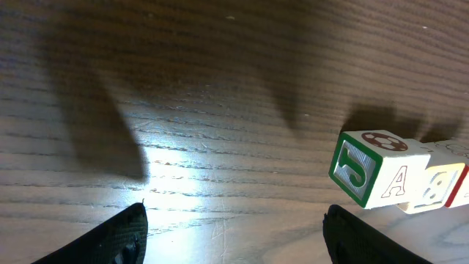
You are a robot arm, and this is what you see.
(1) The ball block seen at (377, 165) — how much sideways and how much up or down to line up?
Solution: Shift 56 mm right and 20 mm up.
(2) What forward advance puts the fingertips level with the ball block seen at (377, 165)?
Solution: That'd be 7 mm.
